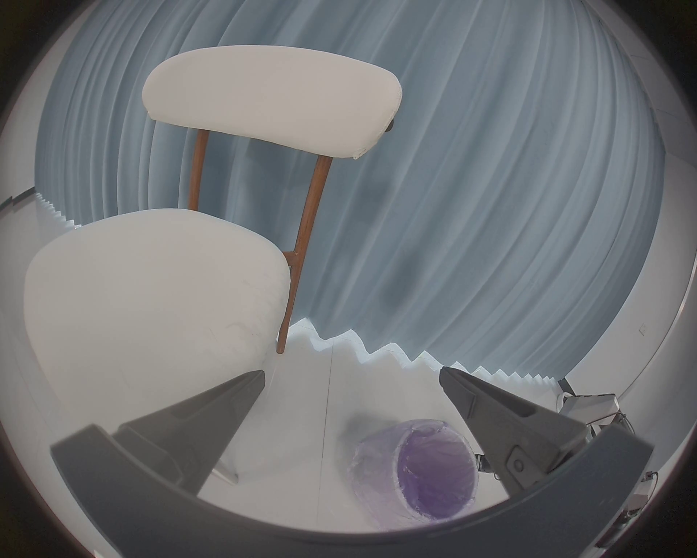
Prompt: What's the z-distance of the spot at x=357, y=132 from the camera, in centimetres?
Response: About 20.5 centimetres.

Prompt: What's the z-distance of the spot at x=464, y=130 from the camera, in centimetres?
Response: About 37.9 centimetres.

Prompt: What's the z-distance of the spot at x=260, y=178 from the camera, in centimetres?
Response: About 42.6 centimetres.

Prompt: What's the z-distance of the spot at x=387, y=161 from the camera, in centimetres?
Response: About 41.0 centimetres.

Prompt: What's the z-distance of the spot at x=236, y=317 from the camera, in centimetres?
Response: About 16.1 centimetres.

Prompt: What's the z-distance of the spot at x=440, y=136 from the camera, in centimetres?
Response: About 38.3 centimetres.

